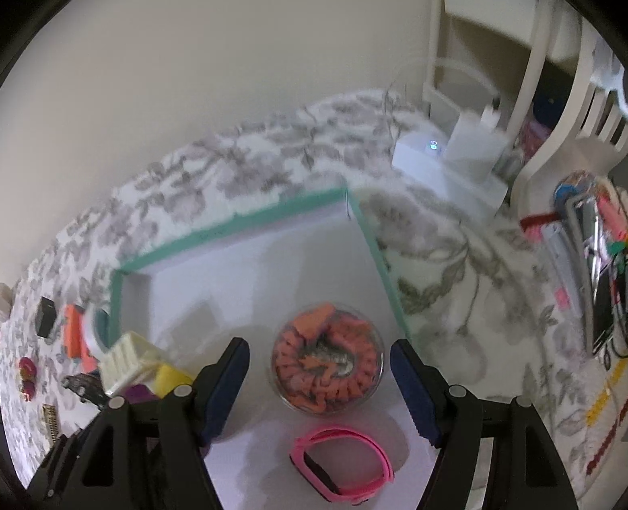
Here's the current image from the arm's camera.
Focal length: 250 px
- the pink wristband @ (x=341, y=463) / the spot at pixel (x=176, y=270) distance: 20.9 centimetres
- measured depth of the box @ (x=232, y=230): 19.5 centimetres
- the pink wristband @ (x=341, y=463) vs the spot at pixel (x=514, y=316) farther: the spot at pixel (x=514, y=316)
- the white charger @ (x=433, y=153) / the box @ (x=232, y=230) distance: 19.5 centimetres
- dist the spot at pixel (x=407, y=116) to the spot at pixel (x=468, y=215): 17.8 centimetres
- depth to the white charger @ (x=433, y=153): 20.0 centimetres
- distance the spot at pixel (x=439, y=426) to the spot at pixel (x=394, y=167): 23.4 centimetres
